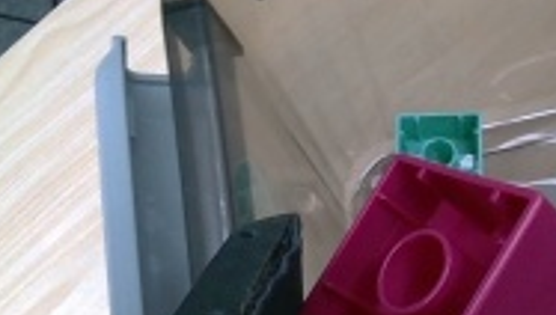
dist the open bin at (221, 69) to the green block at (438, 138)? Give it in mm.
It comes to 104 millimetres.

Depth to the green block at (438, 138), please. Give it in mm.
Somewhere near 232 millimetres.

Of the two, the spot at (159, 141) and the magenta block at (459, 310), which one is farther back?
My answer is the spot at (159, 141).

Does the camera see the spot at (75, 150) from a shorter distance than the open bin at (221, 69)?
No

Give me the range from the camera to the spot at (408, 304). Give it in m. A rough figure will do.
0.09 metres from the camera.

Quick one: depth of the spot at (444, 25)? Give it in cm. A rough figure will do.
Estimated at 28 centimetres.

